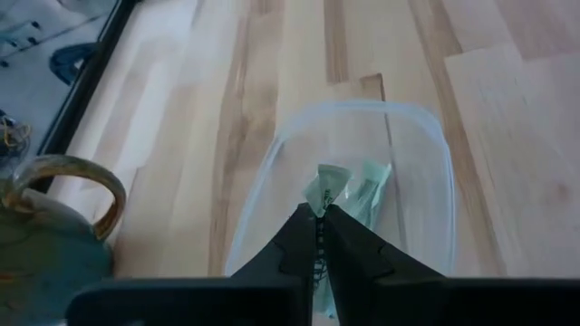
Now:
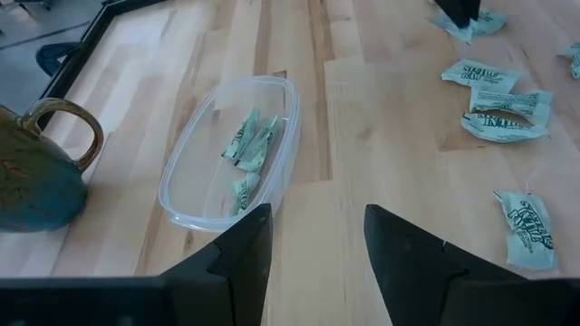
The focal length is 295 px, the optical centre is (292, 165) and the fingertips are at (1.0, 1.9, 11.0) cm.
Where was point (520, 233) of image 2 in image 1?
out of view
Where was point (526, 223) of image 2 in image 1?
out of view
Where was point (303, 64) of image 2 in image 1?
[408, 62]
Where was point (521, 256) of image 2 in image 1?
out of view
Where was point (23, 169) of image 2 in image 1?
[10, 274]
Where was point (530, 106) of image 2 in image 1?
out of view
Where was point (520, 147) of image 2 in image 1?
out of view
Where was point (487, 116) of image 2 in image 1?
out of view
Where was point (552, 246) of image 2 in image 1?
out of view
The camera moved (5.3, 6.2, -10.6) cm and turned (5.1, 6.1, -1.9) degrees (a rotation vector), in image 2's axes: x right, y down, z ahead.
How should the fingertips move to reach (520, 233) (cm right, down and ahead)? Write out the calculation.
Same point in image 1: out of view, so can't triangulate
Depth: about 18.1 cm
Right of the camera: about 14.2 cm
Down from the camera: about 4.2 cm
Offset = (right, down, depth) - fingertips = (14.2, 4.2, 18.1) - (1.0, 1.9, 11.0) = (13.2, 2.3, 7.1) cm
Between the fingers? no
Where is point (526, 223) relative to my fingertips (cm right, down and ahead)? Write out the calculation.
Same point in image 1: out of view, so can't triangulate
Depth: about 18.2 cm
Right of the camera: about 14.6 cm
Down from the camera: about 3.6 cm
Offset = (right, down, depth) - fingertips = (14.6, 3.6, 18.2) - (1.0, 1.9, 11.0) = (13.6, 1.7, 7.2) cm
Between the fingers? no
